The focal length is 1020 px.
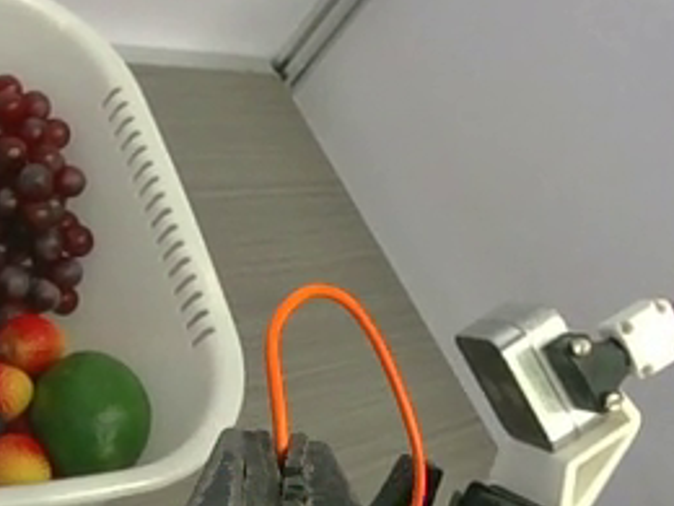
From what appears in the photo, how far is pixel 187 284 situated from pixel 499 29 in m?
0.465

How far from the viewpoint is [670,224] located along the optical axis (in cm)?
82.2

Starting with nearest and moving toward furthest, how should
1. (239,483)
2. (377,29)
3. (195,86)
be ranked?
(239,483) < (195,86) < (377,29)

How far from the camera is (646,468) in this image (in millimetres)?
843

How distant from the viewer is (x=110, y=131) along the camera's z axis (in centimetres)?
63.4

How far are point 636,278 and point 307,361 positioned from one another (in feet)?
0.915

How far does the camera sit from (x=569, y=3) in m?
0.875

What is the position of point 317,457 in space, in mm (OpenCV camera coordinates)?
(-3, 27, 130)

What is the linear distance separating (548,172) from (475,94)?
10.4cm

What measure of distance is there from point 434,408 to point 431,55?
0.332 metres

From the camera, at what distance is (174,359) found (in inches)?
22.39

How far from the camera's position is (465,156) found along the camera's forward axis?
0.951m

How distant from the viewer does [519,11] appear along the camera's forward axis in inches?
35.65

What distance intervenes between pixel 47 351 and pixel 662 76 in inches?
20.77

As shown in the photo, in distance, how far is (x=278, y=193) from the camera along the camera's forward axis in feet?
3.036

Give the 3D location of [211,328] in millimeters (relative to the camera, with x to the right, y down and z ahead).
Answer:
(-69, 42, 556)

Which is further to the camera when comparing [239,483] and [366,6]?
[366,6]

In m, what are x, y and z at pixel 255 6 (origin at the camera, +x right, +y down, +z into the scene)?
(-0.079, -0.234, 0.995)

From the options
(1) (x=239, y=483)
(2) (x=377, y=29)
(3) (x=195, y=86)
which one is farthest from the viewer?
(2) (x=377, y=29)

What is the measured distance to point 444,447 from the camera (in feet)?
2.779

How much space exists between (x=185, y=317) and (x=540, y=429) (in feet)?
1.008

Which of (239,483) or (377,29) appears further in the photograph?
(377,29)

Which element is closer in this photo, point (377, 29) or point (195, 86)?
point (195, 86)
